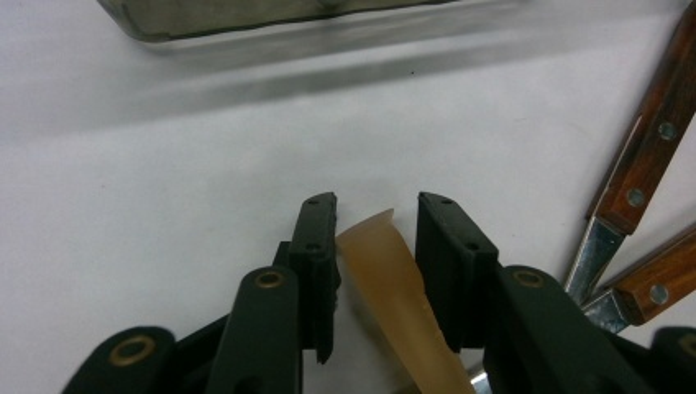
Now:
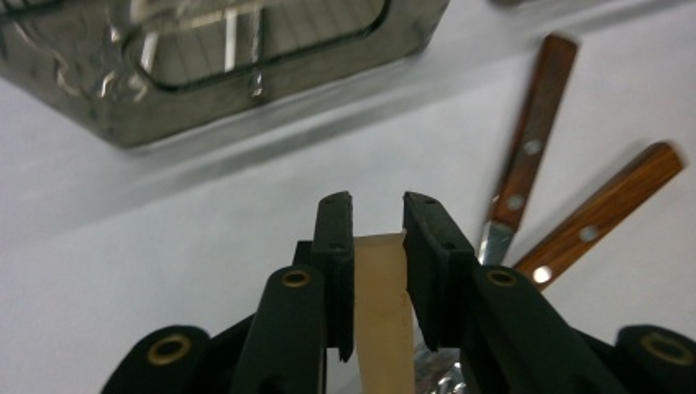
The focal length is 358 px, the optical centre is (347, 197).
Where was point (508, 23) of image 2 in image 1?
out of view
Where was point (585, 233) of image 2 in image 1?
out of view
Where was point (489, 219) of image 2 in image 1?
[593, 214]
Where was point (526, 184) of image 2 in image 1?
[650, 177]
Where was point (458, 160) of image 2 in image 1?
[563, 133]
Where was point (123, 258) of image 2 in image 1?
[123, 184]
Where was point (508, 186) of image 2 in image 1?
[628, 175]
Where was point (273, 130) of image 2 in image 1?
[338, 53]
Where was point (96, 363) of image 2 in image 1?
[69, 313]
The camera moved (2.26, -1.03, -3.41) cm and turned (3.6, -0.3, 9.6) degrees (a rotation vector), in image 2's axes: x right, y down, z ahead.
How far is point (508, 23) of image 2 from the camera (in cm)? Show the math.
Same point in image 1: out of view, so can't triangulate
Depth by eye ≈ 17.7 cm
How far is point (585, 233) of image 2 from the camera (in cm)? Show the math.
Same point in image 1: out of view, so can't triangulate
Depth by eye ≈ 14.6 cm
